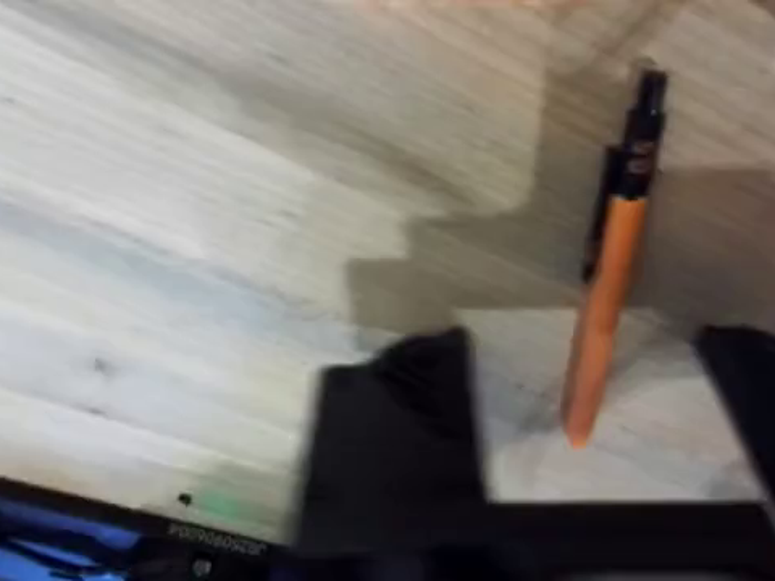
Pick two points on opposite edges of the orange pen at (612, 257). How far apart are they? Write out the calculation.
Actual span ≈ 1.4 cm
Edges: (586, 252), (633, 262)
Span in the image = √((633 - 586)² + (262 - 252)²) = 48 px
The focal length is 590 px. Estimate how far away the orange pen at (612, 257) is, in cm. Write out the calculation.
Depth = focal length · actual span / span in the image = 590 · 1.4 / 48 = 17.2 cm
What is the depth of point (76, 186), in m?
0.170
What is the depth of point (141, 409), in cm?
22.7
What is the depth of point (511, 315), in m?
0.201
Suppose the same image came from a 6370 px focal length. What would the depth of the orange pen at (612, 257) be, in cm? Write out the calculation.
Depth = focal length · actual span / span in the image = 6370 · 1.4 / 48 = 185.8 cm
